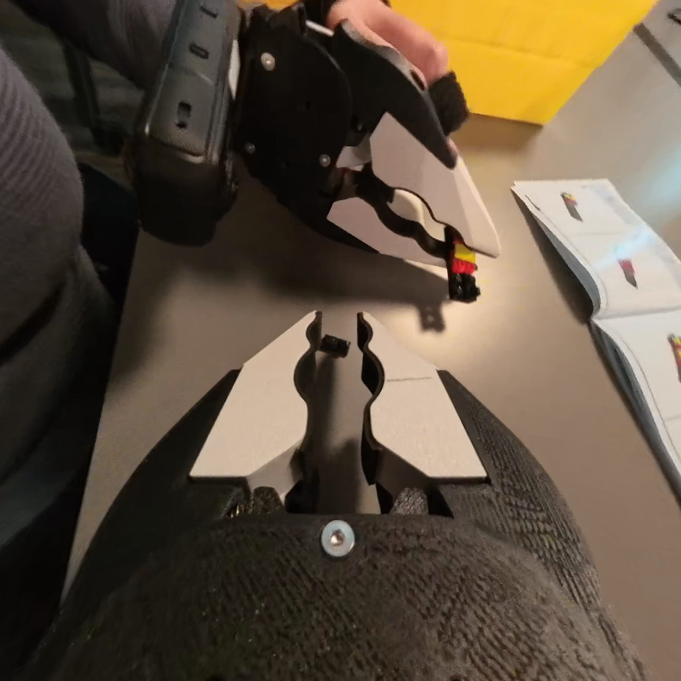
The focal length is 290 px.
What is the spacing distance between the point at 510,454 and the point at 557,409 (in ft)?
0.462

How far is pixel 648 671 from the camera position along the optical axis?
13.1 centimetres

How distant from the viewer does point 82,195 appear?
18.9 centimetres

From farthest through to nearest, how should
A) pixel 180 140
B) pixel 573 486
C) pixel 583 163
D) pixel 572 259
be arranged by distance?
pixel 583 163 → pixel 572 259 → pixel 573 486 → pixel 180 140

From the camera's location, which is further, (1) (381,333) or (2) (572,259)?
(2) (572,259)

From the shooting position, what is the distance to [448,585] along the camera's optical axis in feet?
0.146

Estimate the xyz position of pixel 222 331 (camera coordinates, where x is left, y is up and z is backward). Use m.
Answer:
(0.068, 0.005, -0.165)

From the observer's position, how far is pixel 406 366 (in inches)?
3.81

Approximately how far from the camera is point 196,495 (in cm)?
6.1

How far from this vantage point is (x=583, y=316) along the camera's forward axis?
0.203 m

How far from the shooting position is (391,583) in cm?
4.5

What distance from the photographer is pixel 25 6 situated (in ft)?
0.680

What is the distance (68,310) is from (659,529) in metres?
0.380

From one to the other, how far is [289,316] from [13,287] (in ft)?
0.461

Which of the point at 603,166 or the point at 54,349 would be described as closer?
the point at 54,349

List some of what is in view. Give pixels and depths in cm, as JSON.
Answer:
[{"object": "yellow box", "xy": [515, 55], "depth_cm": 23.0}, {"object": "dark table", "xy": [535, 387], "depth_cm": 17.8}, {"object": "open instruction booklet", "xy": [608, 265], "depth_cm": 20.5}]

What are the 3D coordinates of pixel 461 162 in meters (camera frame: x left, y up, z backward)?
(-0.060, 0.087, -0.140)

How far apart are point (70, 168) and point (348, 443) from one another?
233 millimetres
